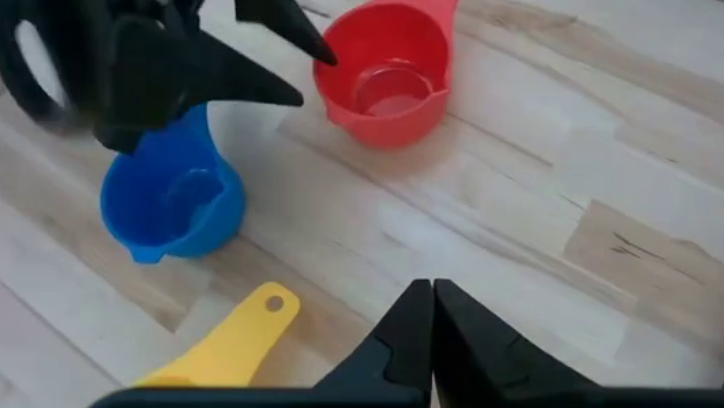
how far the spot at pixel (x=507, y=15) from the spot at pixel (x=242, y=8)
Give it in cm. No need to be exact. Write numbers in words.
twenty centimetres
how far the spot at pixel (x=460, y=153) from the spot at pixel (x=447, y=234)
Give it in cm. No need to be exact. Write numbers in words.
six centimetres
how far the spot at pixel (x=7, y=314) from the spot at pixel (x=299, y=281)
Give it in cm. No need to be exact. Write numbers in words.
twenty-two centimetres
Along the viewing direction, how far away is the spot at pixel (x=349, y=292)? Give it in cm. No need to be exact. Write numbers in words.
twenty-eight centimetres
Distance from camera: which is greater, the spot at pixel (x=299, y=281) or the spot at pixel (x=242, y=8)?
the spot at pixel (x=299, y=281)
